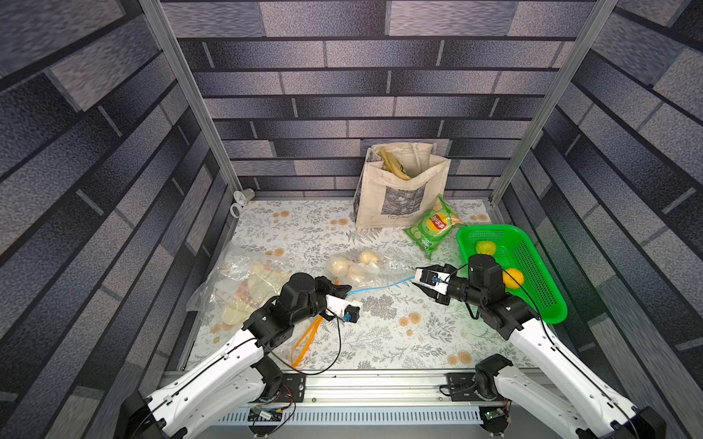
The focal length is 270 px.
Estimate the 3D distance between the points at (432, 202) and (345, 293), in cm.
55.6
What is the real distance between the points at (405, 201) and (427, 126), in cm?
30.3
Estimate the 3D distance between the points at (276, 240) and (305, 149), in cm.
39.2
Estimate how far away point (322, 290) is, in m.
0.671
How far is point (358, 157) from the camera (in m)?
1.116
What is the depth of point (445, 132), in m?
1.029
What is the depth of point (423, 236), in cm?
101.6
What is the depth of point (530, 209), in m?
1.033
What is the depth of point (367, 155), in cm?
99.6
